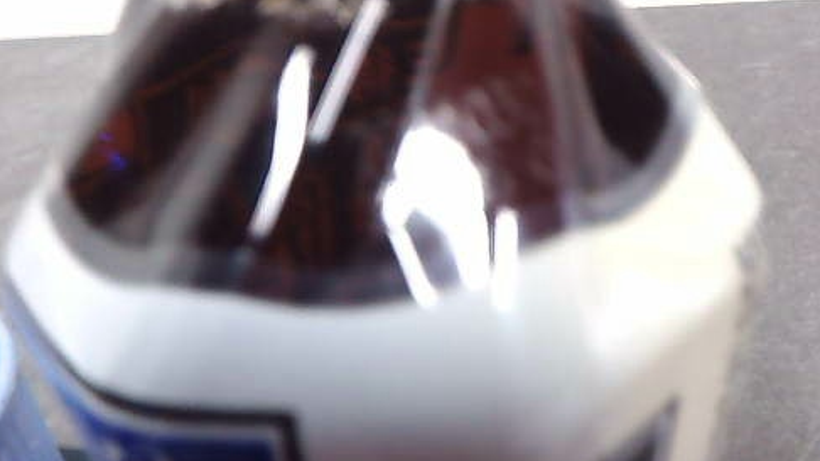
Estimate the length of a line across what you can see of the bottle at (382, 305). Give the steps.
Actual span: about 30.8 cm
Endpoints: (16, 305), (748, 305)
Span in pixels = 748 - 16 = 732 px
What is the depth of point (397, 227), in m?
0.084
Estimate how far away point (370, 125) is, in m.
0.115
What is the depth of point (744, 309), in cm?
27.8
